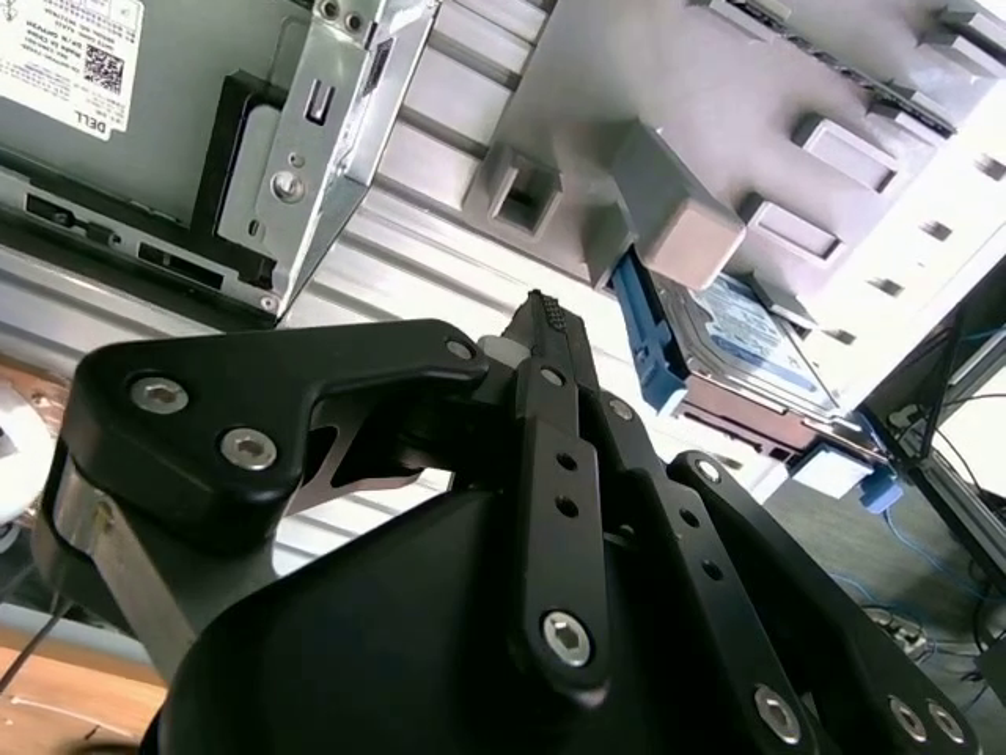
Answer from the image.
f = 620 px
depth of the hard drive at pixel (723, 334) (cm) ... 27.7
